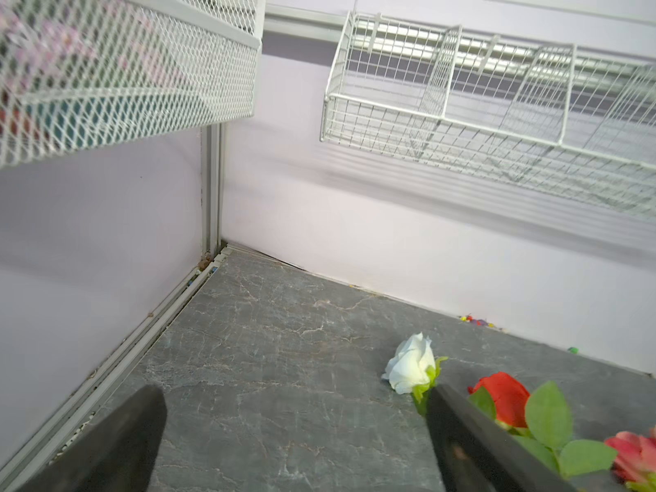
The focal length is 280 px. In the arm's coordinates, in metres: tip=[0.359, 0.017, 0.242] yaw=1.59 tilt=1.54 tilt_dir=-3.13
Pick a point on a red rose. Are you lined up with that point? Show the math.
Red rose: at (510, 395)
Going straight down, the gripper lands: below the picture
Error right in the picture ~ 0.302 m
Error up in the picture ~ 0.152 m
Picture right, in the arm's axes = (cos(yaw), sin(yaw)) = (cos(1.59), sin(1.59)) = (-0.019, 1.000)
Picture up, in the arm's axes = (-sin(yaw), cos(yaw)) = (-1.000, -0.019)
Move = error right * picture right + error up * picture up = 0.302 * (-0.019, 1.000) + 0.152 * (-1.000, -0.019) = (-0.158, 0.299) m
Target = tip + move = (0.359, 0.017) + (-0.158, 0.299) = (0.201, 0.316) m
Length of the move = sqrt((-0.158)**2 + 0.299**2) = 0.338 m
Lined up (within 0.02 m)? 0.338 >= 0.02, so no
